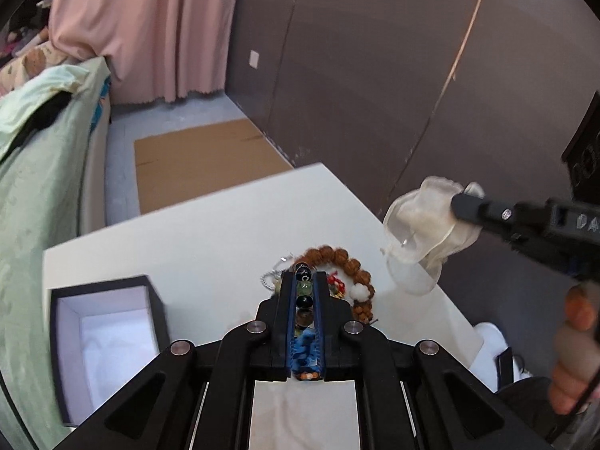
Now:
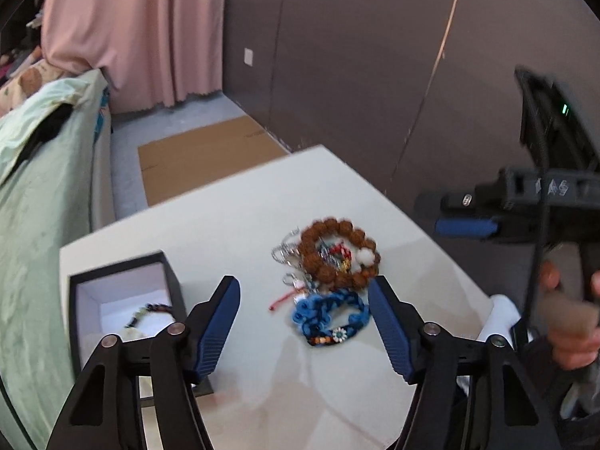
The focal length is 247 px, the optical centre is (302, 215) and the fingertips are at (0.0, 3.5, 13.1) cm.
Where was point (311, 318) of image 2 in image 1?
[300, 353]
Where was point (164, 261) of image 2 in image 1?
[147, 285]
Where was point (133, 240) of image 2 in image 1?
[119, 251]
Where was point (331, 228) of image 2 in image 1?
[326, 257]
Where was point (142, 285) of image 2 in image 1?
[125, 304]
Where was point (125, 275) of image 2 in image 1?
[107, 294]
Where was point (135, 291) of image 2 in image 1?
[118, 308]
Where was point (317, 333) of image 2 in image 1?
[304, 368]
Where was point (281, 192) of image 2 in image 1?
[275, 212]
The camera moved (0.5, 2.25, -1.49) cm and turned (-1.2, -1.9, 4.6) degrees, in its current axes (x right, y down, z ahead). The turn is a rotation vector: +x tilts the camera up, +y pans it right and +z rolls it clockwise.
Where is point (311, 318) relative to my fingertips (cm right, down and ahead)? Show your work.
In image 1: (300, 353)
Lens distortion: too large to triangulate
Estimated depth ≈ 20.6 cm
Right of the camera ≈ 0.8 cm
Down from the camera ≈ 9.2 cm
Offset = (right, down, depth) - fingertips = (0.8, 9.2, 20.6) - (0.0, 3.5, 13.1) = (0.8, 5.7, 7.5) cm
Between the fingers? no
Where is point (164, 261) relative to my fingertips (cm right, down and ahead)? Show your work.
In image 1: (147, 285)
Lens distortion: too large to triangulate
Estimated depth ≈ 17.5 cm
Right of the camera ≈ -11.2 cm
Down from the camera ≈ 3.8 cm
Offset = (right, down, depth) - fingertips = (-11.2, 3.8, 17.5) - (0.0, 3.5, 13.1) = (-11.2, 0.3, 4.4) cm
Between the fingers? no
